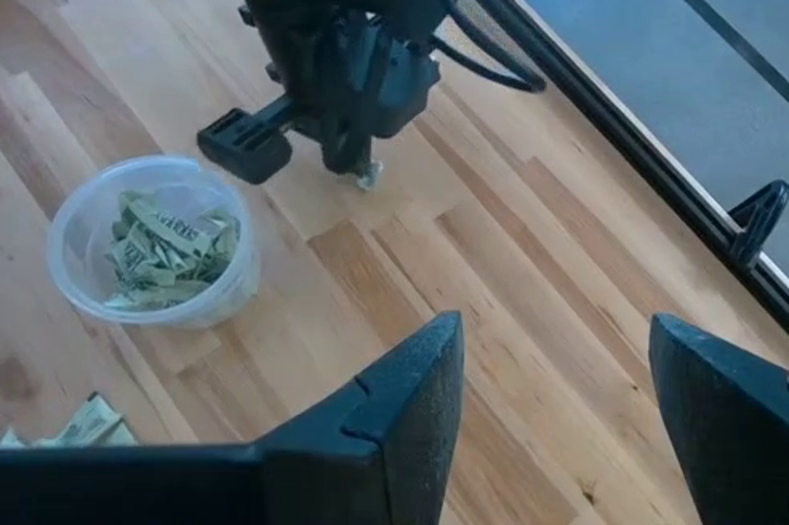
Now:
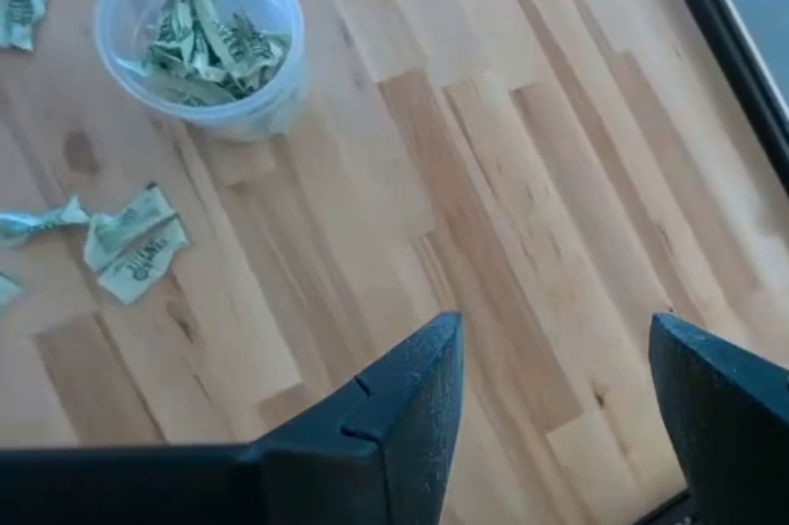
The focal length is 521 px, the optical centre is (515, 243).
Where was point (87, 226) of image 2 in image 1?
hidden
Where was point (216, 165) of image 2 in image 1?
[159, 357]
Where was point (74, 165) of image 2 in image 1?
[7, 395]
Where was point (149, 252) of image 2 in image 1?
hidden
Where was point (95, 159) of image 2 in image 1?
[29, 382]
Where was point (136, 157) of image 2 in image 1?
[74, 369]
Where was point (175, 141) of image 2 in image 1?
[113, 344]
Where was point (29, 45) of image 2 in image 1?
out of view
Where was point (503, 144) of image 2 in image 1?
[438, 269]
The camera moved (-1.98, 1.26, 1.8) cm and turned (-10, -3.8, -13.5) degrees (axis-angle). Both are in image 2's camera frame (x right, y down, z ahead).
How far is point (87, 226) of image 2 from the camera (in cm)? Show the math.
Match in image 1: hidden, so can't triangulate
Depth by eye ≈ 33.7 cm
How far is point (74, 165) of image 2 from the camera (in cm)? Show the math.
Match in image 1: (7, 395)
Lens distortion: small
Without the rotation = (7, 395) rotated by (10, 3.8, 13.5) degrees = (68, 187)
Shift in y = 187 − 165 = 22 px
Pixels from centre = 187 − 243 = -56 px
Depth = (focal length × move down − pixels from centre × move ahead) / shift = (521 × 1.26 − (-56) × 1.8) / 22 = (656.46 − (-100.8)) / 22 = 757.26 / 22 = 34.4 cm
